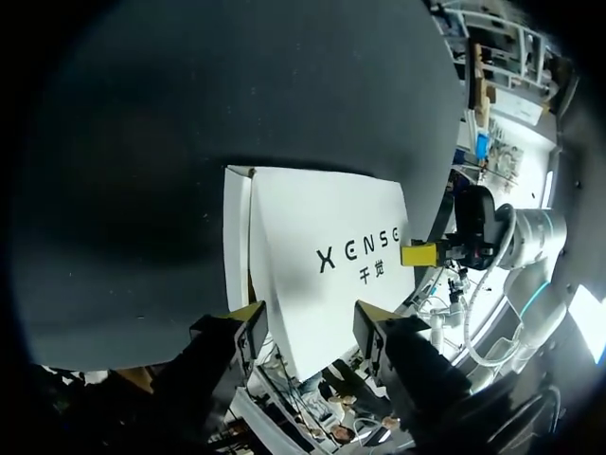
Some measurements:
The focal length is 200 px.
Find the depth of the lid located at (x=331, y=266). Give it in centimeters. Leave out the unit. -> 14.0
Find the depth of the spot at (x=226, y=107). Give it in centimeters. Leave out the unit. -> 10.7
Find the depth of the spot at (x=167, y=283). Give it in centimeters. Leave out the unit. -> 12.8
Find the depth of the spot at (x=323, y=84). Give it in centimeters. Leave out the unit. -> 14.4
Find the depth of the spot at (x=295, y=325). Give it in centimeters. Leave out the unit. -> 11.6
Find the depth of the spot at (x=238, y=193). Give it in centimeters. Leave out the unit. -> 11.3
